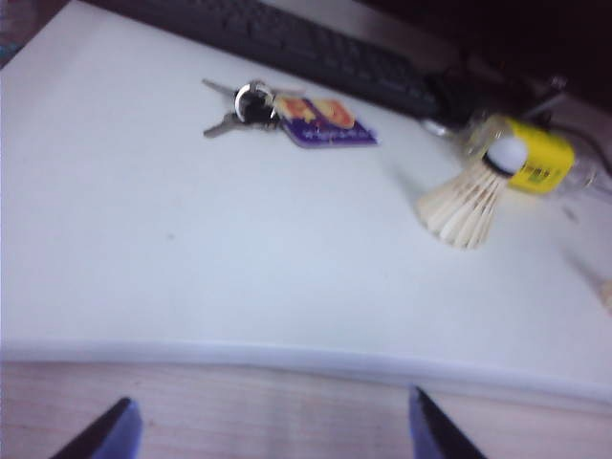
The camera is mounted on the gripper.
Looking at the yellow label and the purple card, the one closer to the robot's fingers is the purple card.
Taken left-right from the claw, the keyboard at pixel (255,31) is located 5.2 centimetres left.
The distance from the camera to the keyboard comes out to 42.8 centimetres.
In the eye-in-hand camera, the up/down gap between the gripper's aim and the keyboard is 4.3 centimetres up.
